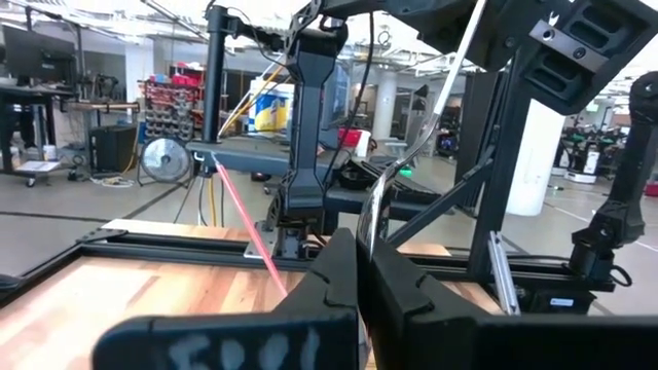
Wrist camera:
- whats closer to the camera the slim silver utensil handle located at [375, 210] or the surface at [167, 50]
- the slim silver utensil handle located at [375, 210]
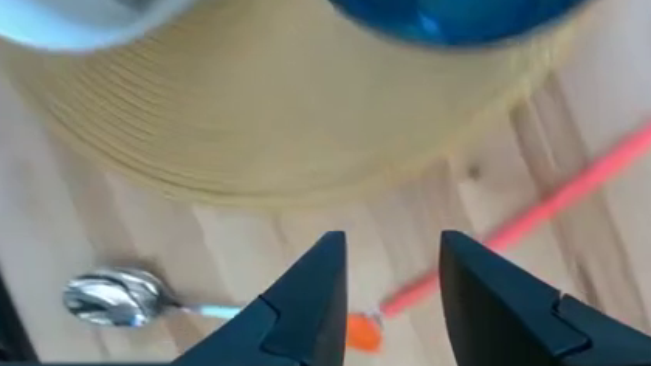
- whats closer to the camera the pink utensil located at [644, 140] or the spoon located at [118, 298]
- the pink utensil
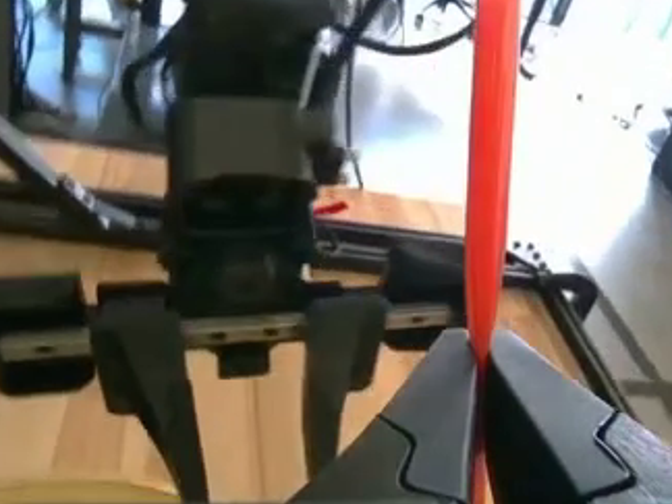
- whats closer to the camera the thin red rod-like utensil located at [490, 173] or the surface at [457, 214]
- the thin red rod-like utensil located at [490, 173]
